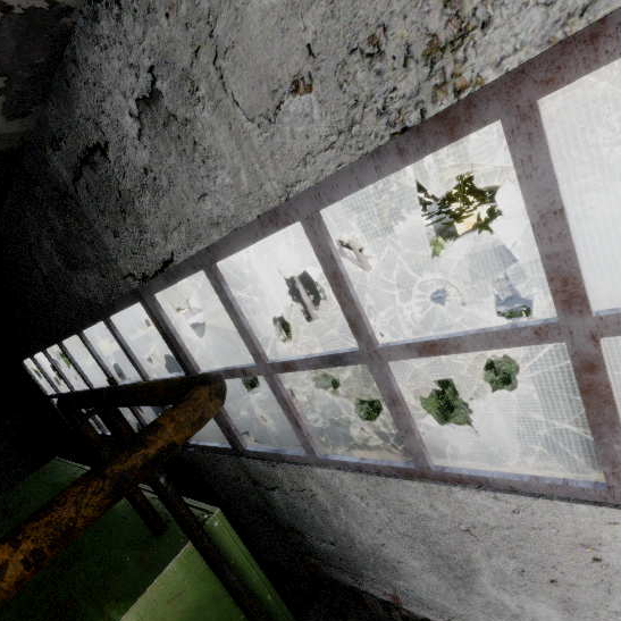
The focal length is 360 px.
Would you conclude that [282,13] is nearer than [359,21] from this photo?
No

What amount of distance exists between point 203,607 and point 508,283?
13327 mm

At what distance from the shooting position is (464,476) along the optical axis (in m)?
2.73

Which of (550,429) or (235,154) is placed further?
(550,429)

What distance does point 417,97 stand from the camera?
1766mm

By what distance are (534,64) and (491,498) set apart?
2713mm

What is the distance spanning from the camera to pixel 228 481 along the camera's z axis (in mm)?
5396

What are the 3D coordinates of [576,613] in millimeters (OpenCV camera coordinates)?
(2079, 2373, 2669)

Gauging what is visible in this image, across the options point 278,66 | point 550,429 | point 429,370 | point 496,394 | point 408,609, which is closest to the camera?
point 278,66

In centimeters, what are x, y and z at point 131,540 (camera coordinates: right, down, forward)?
(-172, 222, 344)

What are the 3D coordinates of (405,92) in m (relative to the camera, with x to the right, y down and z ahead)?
(0.46, -1.04, 1.79)

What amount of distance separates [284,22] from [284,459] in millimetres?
3951

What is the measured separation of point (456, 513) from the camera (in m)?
2.91

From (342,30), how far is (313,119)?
1.39 feet

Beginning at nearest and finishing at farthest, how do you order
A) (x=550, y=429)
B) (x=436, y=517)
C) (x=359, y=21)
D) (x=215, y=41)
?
(x=359, y=21)
(x=215, y=41)
(x=436, y=517)
(x=550, y=429)

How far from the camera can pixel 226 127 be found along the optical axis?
8.14ft

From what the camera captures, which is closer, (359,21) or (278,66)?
(359,21)

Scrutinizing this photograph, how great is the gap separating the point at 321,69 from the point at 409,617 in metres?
5.59

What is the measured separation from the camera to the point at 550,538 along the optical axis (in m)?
2.49

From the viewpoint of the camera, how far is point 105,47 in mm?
2771

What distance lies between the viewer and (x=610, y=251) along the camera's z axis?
11596 millimetres

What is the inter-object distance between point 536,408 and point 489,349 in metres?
5.70

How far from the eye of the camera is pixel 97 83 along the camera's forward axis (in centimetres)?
300
